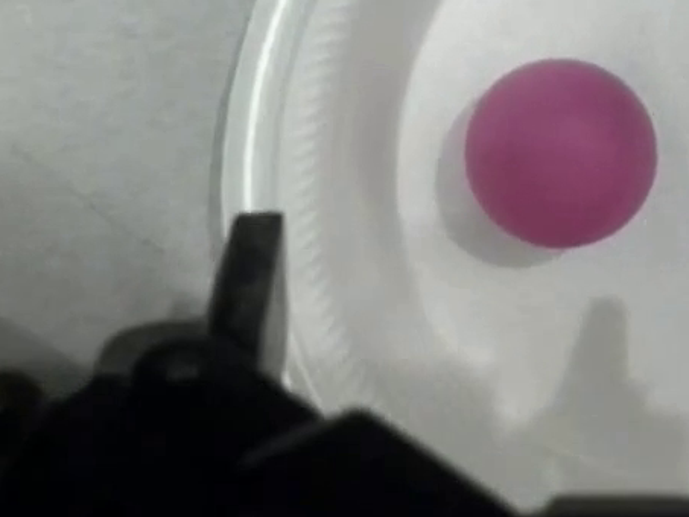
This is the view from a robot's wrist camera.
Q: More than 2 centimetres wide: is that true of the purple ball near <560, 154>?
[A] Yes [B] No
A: [A] Yes
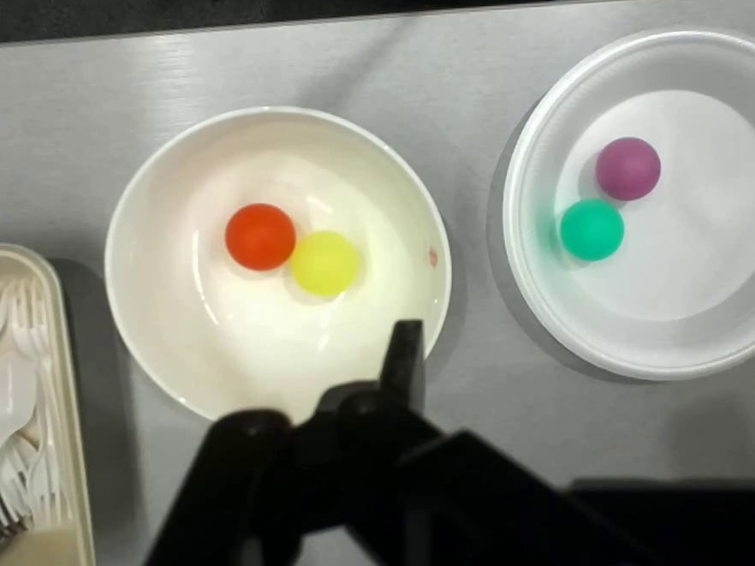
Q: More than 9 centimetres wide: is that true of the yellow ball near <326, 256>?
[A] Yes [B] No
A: [B] No
